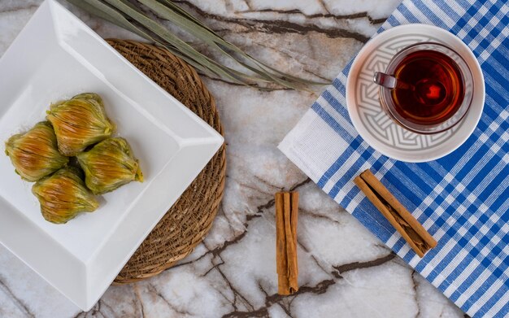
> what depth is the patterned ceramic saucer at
33.0 in.
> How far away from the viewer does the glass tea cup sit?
32.3 in.
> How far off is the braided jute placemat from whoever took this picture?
34.9 in.
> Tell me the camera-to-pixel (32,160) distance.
33.1 in.
